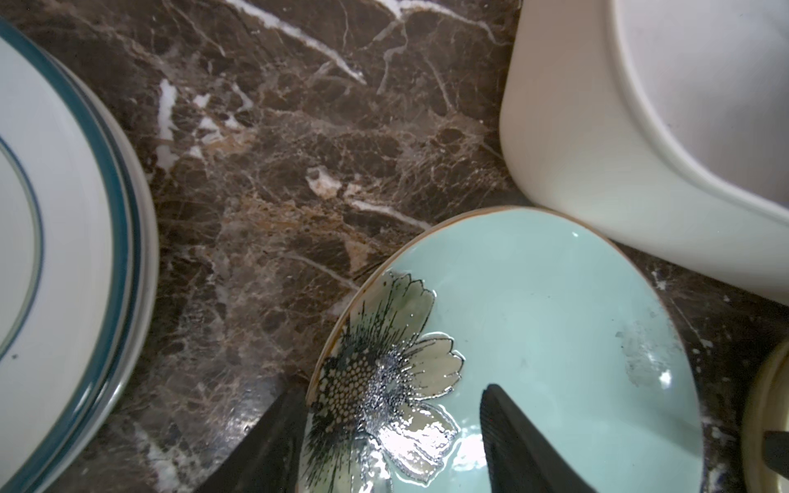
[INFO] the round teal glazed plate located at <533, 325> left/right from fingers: Right: 0.073 meters
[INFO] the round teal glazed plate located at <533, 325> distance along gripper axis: 0.047 meters
